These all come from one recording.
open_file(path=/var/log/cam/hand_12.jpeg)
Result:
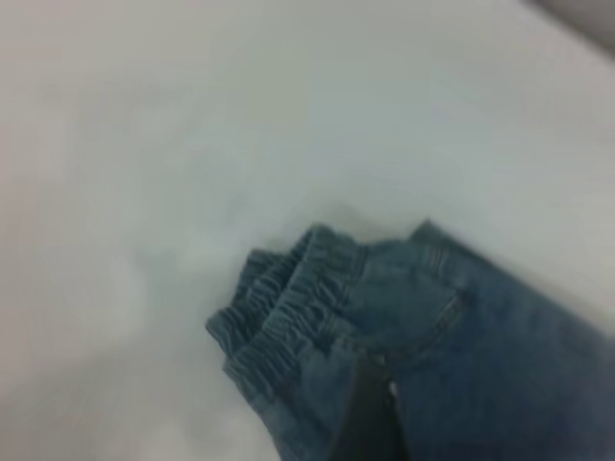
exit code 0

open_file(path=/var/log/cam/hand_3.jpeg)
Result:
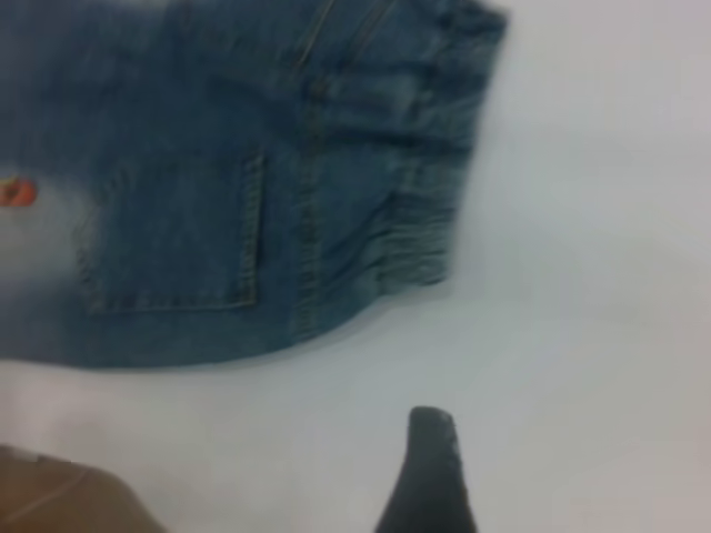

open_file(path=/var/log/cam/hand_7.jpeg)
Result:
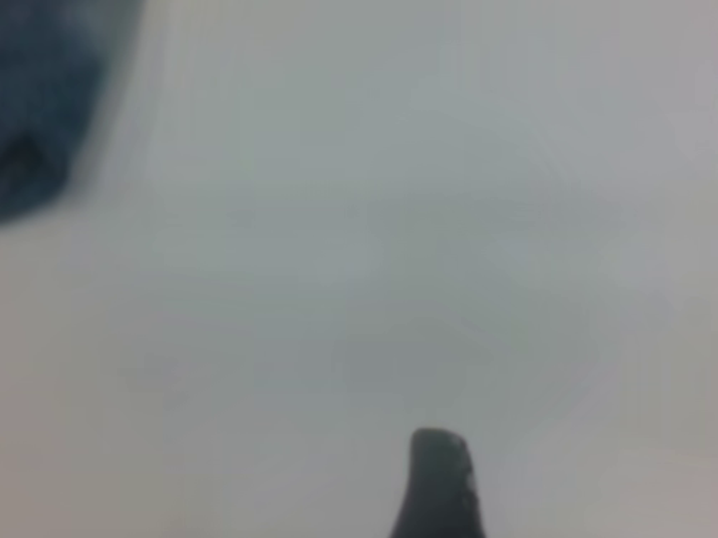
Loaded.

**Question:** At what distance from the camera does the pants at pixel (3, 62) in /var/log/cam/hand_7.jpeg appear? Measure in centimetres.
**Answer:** Roughly 49 cm

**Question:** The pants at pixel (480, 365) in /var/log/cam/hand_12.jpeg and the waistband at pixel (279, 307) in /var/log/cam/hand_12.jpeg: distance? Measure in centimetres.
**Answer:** Roughly 16 cm

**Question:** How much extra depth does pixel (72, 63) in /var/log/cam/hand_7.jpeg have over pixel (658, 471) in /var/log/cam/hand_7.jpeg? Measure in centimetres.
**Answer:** Roughly 11 cm

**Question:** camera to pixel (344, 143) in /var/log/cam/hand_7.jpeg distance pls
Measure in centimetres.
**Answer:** Roughly 47 cm

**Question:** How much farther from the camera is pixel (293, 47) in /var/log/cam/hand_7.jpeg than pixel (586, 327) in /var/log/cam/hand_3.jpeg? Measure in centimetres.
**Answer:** 11 cm

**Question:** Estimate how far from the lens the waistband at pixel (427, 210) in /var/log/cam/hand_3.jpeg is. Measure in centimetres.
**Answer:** Roughly 42 cm

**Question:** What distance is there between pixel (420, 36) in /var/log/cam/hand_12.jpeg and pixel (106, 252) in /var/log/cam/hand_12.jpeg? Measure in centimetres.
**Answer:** Roughly 32 cm

